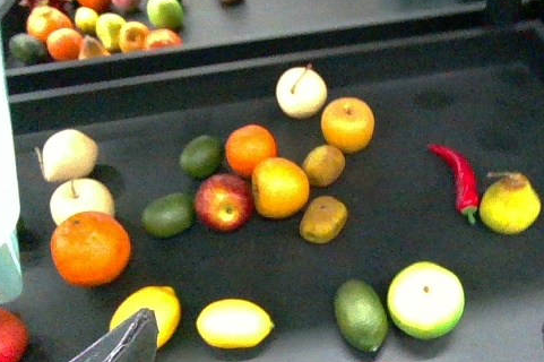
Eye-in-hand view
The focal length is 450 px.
<question>If someone pokes the right side of the lemon from the camera's perspective, does it slide closer or farther with respect to the green oval fruit at (361, 313)?</question>
<answer>farther</answer>
<question>Of the green oval fruit at (361, 313) or the lemon, which would a left-moving sweep hit last?</question>
<answer>the lemon</answer>
<question>For the green-yellow apple to switch to the other side of the gripper, must it move right or left in the camera's view?</question>
<answer>left</answer>
